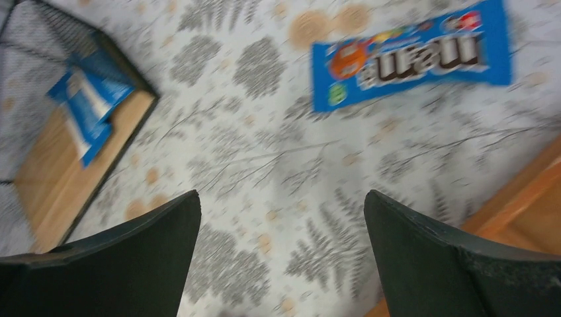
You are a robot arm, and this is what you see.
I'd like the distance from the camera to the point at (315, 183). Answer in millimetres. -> 252 mm
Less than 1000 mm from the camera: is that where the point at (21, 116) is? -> yes
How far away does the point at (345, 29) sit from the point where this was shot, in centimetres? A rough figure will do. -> 25 cm
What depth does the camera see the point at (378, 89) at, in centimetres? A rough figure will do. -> 21 cm
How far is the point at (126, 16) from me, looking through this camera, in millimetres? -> 385 mm
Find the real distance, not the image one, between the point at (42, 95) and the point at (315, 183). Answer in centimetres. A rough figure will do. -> 48 cm
